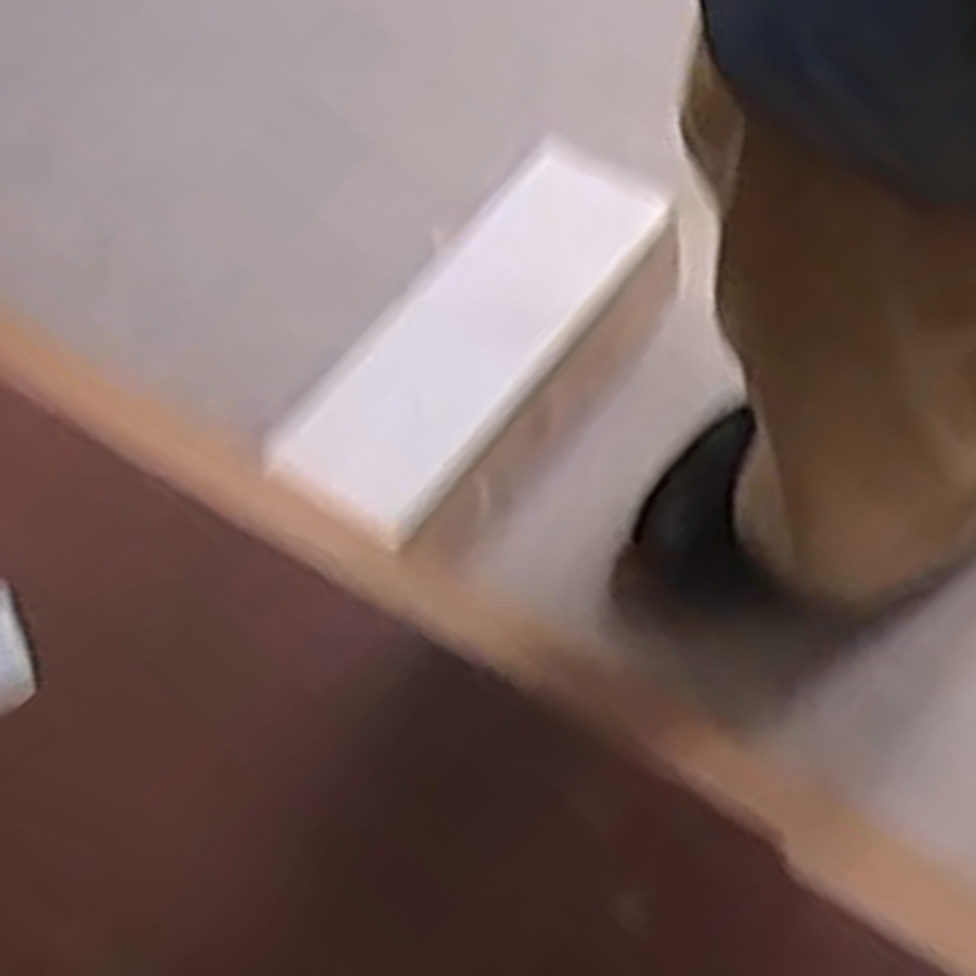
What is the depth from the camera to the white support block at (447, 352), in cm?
91.1
